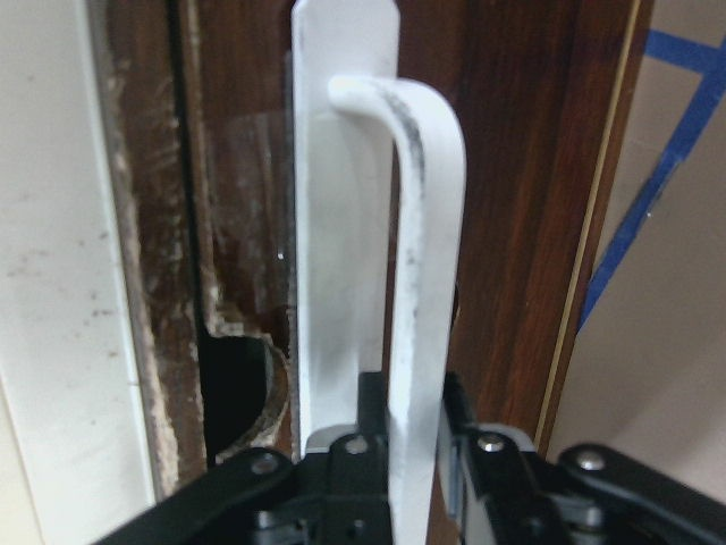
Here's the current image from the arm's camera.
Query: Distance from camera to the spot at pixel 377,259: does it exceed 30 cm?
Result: No.
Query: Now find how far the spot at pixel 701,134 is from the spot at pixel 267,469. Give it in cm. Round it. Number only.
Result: 20
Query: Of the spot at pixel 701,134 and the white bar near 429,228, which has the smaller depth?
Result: white bar near 429,228
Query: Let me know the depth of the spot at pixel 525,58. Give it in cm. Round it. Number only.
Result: 17
